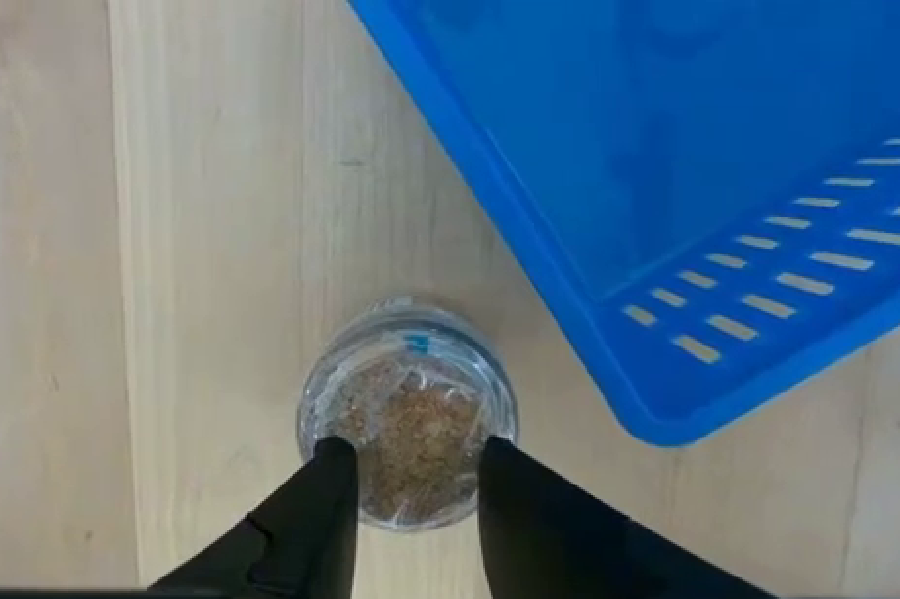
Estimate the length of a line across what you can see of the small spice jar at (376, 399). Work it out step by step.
Actual size ≈ 3.0 cm
Edges: (318, 365), (478, 458)
Size in the image = √((478 − 318)² + (458 − 365)²) = 185 px
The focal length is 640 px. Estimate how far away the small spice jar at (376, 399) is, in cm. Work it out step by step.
Depth = focal length × actual size / size in the image = 640 × 3.0 / 185 = 10.4 cm
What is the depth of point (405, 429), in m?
0.098
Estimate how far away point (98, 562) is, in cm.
16.8
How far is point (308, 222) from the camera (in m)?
0.145
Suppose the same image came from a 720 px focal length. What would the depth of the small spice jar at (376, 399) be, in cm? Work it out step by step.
Depth = focal length × actual size / size in the image = 720 × 3.0 / 185 = 11.7 cm
